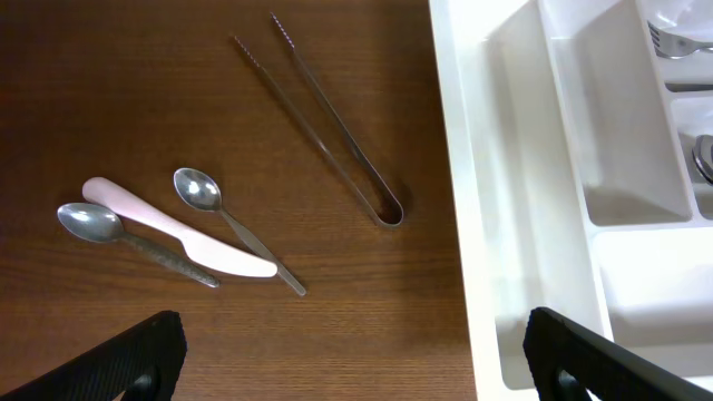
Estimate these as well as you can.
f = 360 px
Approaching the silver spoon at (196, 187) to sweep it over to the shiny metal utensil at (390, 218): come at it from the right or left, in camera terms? Left
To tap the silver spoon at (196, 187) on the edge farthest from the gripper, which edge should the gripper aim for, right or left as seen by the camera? Left
